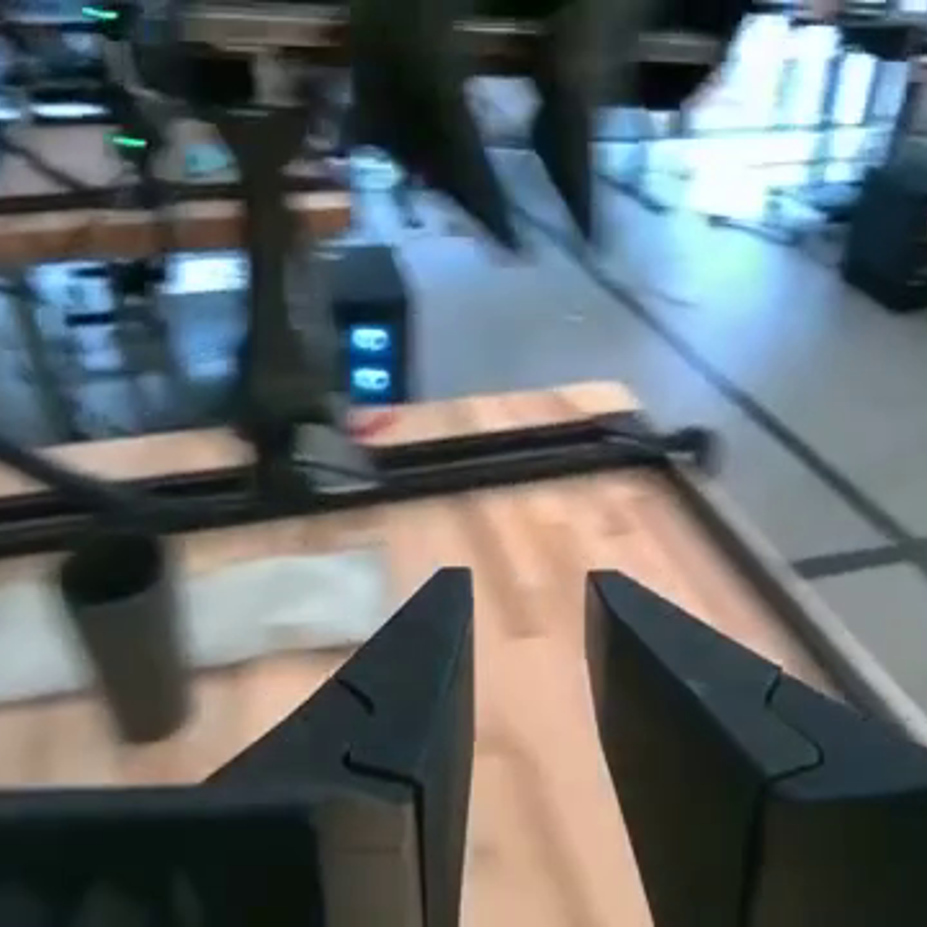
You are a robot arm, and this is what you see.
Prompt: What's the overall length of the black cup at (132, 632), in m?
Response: Around 0.141 m

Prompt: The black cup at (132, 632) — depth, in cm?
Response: Around 50.0 cm

